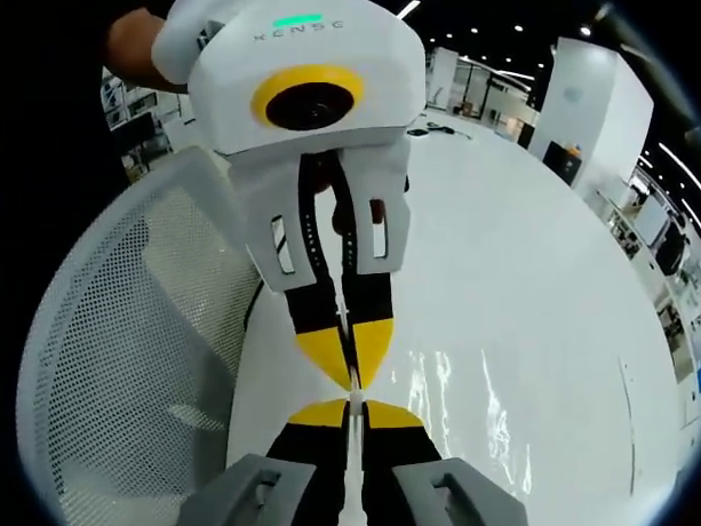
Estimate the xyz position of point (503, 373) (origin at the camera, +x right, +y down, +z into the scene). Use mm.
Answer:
(164, 113, 201)

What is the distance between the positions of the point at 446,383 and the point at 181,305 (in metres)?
0.258

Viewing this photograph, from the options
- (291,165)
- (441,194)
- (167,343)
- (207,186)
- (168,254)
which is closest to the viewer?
(291,165)

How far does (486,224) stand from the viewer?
0.389 m

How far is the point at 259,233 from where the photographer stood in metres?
0.108

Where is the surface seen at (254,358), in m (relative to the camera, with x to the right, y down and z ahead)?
(-0.089, 0.086, 0.197)

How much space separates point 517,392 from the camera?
18.5 centimetres

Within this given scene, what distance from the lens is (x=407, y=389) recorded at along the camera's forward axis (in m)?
0.190

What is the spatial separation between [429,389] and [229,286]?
227mm

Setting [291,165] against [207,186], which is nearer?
[291,165]

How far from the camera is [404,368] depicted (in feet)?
0.669

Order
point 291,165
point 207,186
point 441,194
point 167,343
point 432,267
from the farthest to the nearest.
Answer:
point 441,194 > point 432,267 > point 207,186 > point 167,343 > point 291,165

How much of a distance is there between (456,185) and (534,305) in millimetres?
315

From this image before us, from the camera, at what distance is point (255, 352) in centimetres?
20.1

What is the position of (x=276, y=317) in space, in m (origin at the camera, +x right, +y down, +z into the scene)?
(-0.074, 0.053, 0.230)

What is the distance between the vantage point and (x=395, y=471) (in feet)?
0.166

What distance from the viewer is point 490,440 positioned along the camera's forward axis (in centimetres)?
15.2

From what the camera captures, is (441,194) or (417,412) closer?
(417,412)

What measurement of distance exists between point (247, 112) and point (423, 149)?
0.691 meters

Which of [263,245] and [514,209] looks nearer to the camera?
[263,245]

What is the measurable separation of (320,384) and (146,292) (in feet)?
0.570

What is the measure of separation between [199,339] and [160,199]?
0.464ft

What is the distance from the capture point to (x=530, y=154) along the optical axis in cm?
107.1
